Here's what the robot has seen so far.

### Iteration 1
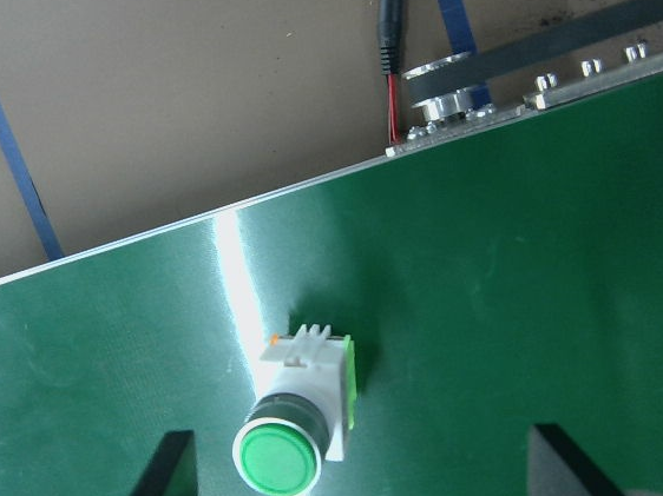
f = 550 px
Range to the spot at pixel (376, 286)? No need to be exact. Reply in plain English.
The camera sees the spot at pixel (376, 286) at a depth of 21 cm.
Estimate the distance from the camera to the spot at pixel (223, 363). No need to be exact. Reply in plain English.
The distance from the camera to the spot at pixel (223, 363) comes out to 23 cm.
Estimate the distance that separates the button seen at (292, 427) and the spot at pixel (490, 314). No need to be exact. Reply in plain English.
The actual distance between the button seen at (292, 427) and the spot at pixel (490, 314) is close to 8 cm.
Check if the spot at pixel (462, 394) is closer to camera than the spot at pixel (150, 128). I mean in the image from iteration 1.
Yes.
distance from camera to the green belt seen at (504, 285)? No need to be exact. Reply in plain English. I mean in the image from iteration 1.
The range from the camera to the green belt seen at (504, 285) is 20 cm.

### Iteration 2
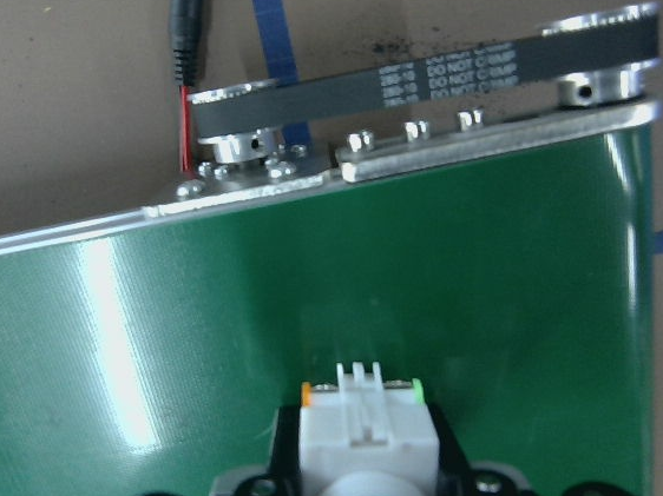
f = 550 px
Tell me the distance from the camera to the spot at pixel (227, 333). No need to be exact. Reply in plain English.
The depth at the spot at pixel (227, 333) is 16 cm.
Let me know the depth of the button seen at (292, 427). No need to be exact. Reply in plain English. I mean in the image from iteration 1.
Along the camera's viewing axis, the button seen at (292, 427) is 18 cm out.
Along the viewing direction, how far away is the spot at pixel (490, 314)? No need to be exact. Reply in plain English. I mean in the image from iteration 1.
From the lens, the spot at pixel (490, 314) is about 21 cm away.
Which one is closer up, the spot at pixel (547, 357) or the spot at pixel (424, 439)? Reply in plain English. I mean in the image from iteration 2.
Looking at the spot at pixel (547, 357) and the spot at pixel (424, 439), what sits nearer the lens is the spot at pixel (424, 439).
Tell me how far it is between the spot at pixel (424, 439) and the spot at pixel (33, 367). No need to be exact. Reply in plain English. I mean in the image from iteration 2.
The spot at pixel (424, 439) and the spot at pixel (33, 367) sit about 12 cm from each other.
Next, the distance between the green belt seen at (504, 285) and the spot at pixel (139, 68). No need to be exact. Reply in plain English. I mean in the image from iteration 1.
The green belt seen at (504, 285) and the spot at pixel (139, 68) are 20 cm apart.
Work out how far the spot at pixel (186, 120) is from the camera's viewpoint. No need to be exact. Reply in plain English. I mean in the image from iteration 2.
The z-distance from the camera to the spot at pixel (186, 120) is 22 cm.
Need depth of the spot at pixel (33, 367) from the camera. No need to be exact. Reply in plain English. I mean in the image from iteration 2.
The estimated depth of the spot at pixel (33, 367) from the camera is 16 cm.
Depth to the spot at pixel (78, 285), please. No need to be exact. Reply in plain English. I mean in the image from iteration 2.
The distance between the lens and the spot at pixel (78, 285) is 16 cm.
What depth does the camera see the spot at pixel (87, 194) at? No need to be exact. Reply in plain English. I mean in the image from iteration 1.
The depth at the spot at pixel (87, 194) is 29 cm.
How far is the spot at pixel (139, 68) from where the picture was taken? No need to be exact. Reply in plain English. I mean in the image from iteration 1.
From where the picture was taken, the spot at pixel (139, 68) is about 27 cm away.
